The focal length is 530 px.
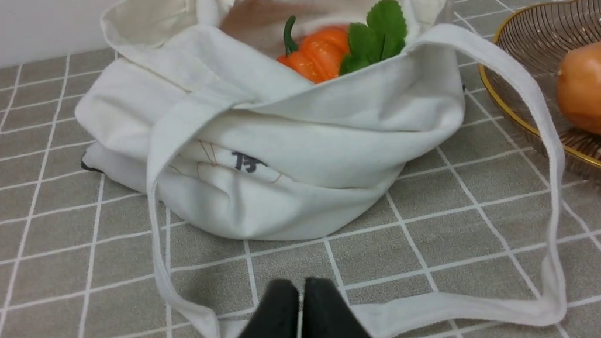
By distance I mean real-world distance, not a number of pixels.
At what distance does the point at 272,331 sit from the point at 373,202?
0.237 m

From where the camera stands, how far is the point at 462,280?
28.4 cm

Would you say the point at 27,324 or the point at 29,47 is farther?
the point at 29,47

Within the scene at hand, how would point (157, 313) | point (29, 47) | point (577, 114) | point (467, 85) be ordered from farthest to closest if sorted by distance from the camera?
point (29, 47), point (467, 85), point (577, 114), point (157, 313)

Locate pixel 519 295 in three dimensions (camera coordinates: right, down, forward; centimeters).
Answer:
(11.2, 6.5, 27.2)

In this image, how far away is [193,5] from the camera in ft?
1.199

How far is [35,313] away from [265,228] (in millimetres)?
140

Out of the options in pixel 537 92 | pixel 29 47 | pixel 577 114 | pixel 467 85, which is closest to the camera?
pixel 537 92

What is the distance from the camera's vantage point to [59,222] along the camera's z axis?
353 millimetres

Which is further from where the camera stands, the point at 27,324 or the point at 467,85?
the point at 467,85

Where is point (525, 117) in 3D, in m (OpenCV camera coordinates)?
(0.158, -0.036, 0.376)

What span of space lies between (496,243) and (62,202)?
287 millimetres

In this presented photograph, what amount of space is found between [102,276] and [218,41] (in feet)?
0.516

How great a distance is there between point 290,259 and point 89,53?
0.358 meters

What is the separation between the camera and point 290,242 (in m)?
0.317

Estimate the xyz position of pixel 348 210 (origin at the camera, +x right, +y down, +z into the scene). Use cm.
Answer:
(2.8, 2.5, 31.4)

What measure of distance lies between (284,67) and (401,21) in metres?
0.074

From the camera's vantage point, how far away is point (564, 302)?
10.24 inches

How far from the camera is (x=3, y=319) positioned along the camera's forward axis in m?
0.295

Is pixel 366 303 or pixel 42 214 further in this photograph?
pixel 42 214

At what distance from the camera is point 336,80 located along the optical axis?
274mm

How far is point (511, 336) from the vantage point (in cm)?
25.6

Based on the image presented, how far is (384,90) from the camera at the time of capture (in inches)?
11.28
